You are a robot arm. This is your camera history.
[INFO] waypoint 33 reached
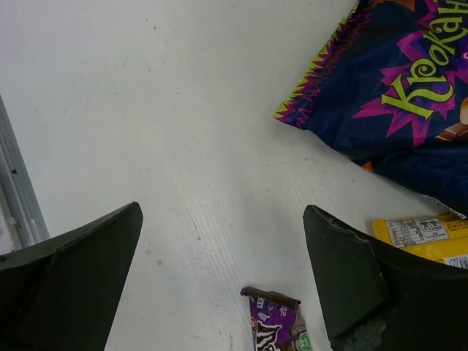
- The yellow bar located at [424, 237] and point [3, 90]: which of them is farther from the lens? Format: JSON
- {"answer": "point [3, 90]"}
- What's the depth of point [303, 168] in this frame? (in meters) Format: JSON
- {"answer_m": 0.276}
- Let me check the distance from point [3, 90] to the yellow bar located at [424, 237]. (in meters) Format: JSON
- {"answer_m": 0.475}
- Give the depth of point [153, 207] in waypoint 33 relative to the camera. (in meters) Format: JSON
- {"answer_m": 0.296}
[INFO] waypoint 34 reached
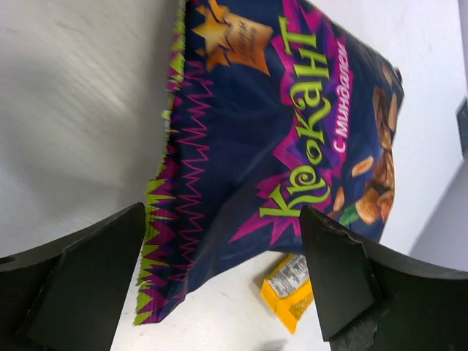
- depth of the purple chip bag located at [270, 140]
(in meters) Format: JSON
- {"answer_m": 0.145}
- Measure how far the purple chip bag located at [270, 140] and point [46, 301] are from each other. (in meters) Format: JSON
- {"answer_m": 0.111}
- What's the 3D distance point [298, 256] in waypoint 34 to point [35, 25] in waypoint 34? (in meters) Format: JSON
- {"answer_m": 0.243}
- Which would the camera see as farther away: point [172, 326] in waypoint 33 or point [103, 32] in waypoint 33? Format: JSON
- {"answer": "point [103, 32] in waypoint 33"}
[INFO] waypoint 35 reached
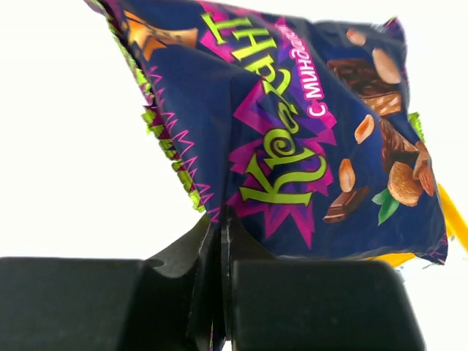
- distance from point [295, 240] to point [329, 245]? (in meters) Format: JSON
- {"answer_m": 0.021}
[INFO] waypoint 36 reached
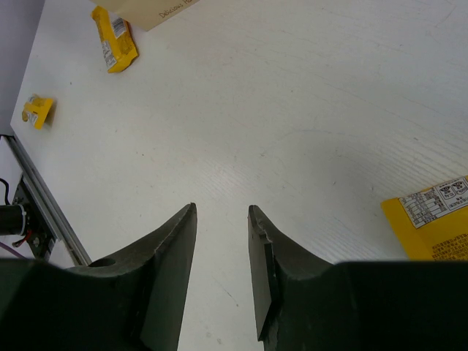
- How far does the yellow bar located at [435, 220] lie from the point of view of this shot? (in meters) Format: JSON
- {"answer_m": 0.186}
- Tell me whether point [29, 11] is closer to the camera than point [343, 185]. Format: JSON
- {"answer": false}
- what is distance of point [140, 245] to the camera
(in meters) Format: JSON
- {"answer_m": 0.090}
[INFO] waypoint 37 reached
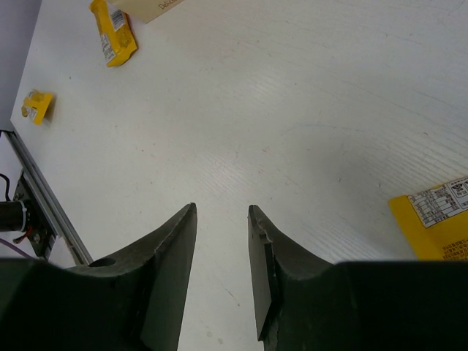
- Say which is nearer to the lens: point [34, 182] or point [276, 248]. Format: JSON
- {"answer": "point [276, 248]"}
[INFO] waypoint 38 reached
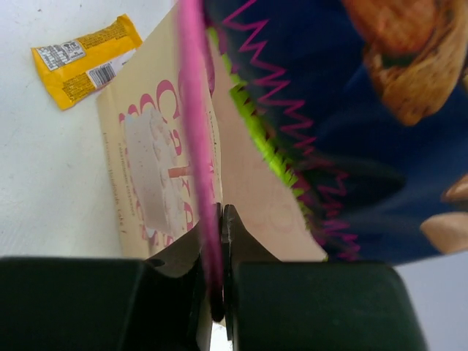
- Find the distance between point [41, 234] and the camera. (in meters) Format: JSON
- {"answer_m": 0.291}
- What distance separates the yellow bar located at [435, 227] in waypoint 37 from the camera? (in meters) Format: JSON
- {"answer_m": 0.181}
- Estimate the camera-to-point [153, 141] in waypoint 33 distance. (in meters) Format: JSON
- {"answer_m": 0.304}
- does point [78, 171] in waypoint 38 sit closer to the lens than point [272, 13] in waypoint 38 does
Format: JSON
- {"answer": false}
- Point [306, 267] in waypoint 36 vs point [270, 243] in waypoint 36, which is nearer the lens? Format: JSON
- {"answer": "point [306, 267] in waypoint 36"}
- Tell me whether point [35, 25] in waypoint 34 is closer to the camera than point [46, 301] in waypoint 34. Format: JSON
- {"answer": false}
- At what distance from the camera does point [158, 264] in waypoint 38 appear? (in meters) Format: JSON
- {"answer_m": 0.072}
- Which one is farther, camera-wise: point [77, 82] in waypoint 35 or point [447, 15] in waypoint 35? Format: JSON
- {"answer": "point [77, 82] in waypoint 35"}
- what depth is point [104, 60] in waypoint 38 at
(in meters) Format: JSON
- {"answer_m": 0.332}
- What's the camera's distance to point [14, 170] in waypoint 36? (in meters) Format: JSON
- {"answer_m": 0.678}
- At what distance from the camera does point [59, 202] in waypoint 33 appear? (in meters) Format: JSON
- {"answer_m": 0.315}
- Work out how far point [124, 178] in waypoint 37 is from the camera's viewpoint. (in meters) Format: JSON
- {"answer_m": 0.414}
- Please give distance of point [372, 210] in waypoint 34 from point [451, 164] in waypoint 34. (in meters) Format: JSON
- {"answer_m": 0.337}
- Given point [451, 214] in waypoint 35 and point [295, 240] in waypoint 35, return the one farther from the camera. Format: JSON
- {"answer": "point [451, 214] in waypoint 35"}
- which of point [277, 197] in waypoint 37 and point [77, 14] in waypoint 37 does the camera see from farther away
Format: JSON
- {"answer": "point [77, 14] in waypoint 37"}
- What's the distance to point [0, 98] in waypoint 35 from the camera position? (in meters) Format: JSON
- {"answer_m": 0.303}
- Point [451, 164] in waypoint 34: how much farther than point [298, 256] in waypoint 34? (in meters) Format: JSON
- {"answer_m": 0.190}
